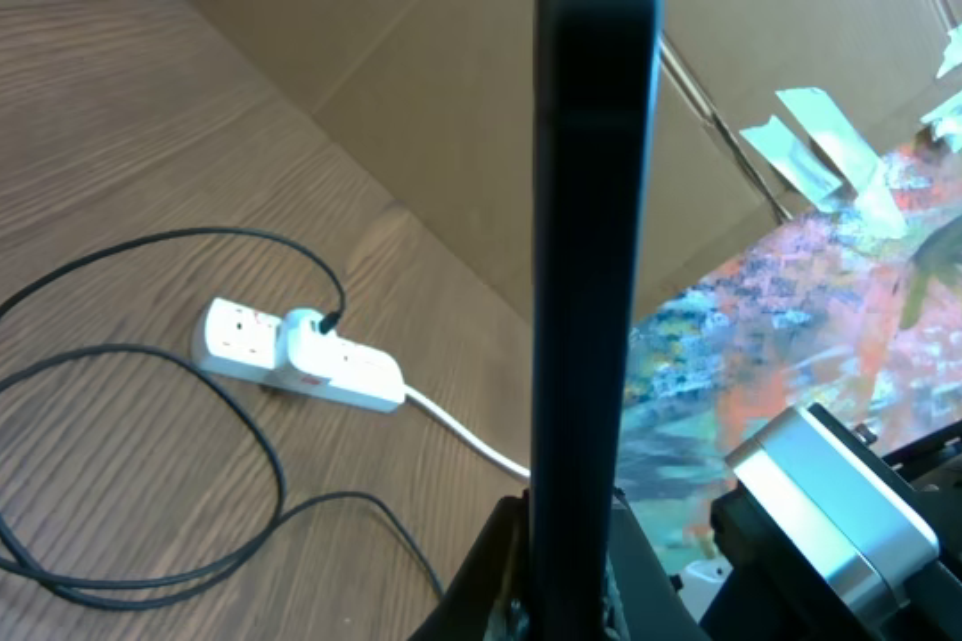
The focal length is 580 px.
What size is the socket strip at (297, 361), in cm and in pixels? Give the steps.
Real span ≈ 20.8 cm
Edges: (196, 329), (405, 395)
Span in the image = √((405 - 196)² + (395 - 329)²) = 219 px
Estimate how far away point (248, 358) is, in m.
0.475
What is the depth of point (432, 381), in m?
0.705
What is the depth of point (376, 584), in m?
0.478
